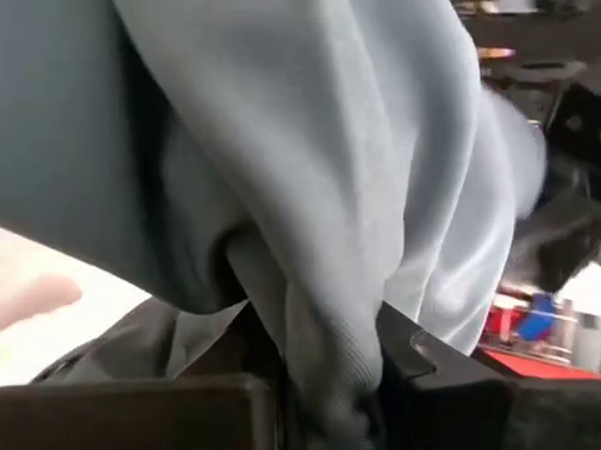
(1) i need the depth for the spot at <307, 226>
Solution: About 7.8 cm.
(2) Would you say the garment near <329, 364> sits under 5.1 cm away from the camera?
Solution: No.
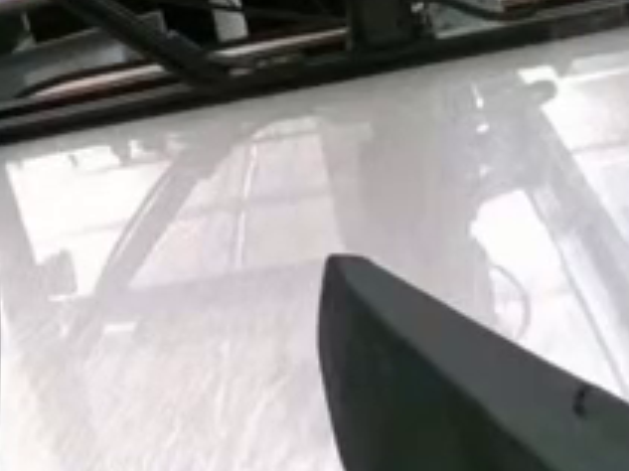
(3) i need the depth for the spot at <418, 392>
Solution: About 8.6 cm.
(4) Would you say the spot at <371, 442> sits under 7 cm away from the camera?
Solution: No.
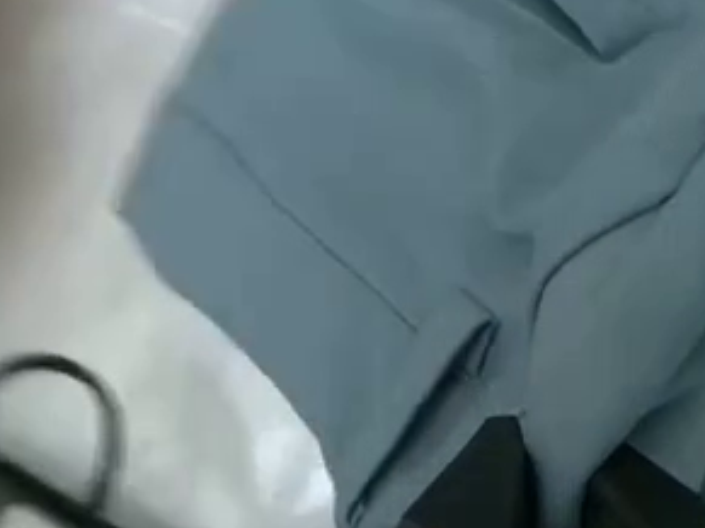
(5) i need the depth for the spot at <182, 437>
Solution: About 26.2 cm.
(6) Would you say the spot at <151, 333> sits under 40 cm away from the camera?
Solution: Yes.
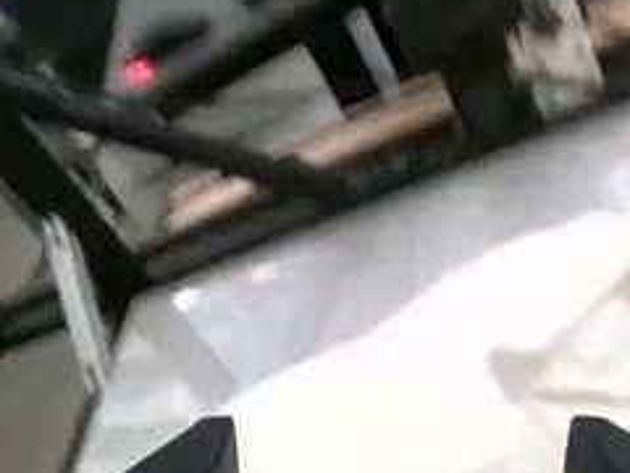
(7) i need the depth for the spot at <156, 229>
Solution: About 81.6 cm.
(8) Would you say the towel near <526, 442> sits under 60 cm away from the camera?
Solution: Yes.
